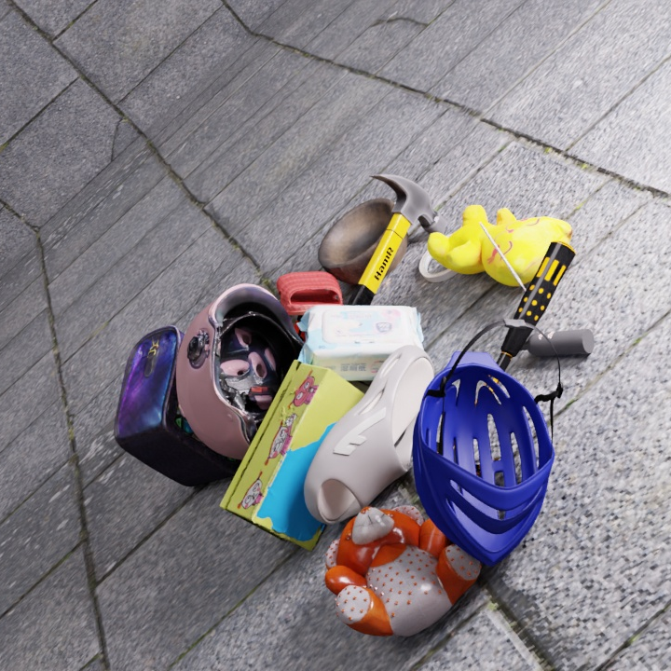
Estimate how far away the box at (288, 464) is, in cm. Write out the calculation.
Opposite edges: (339, 375), (263, 528)
True size ≈ 22.6 cm
Size in the image = √((339 − 263)² + (528 − 375)²) = 171 px
Focal length ≈ 860 px
Distance = focal length × true size / size in the image = 860 × 22.6 / 171 = 113.7 cm
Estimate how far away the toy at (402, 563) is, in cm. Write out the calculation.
Opposite edges: (432, 521), (342, 623)
True size ≈ 15.1 cm
Size in the image = √((432 − 342)² + (623 − 521)²) = 136 px
Distance = focal length × true size / size in the image = 860 × 15.1 / 136 = 95.5 cm
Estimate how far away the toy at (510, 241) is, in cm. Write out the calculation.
Opposite edges: (427, 253), (571, 228)
True size ≈ 20.8 cm
Size in the image = √((571 − 427)² + (253 − 228)²) = 146 px
Distance = focal length × true size / size in the image = 860 × 20.8 / 146 = 122.5 cm
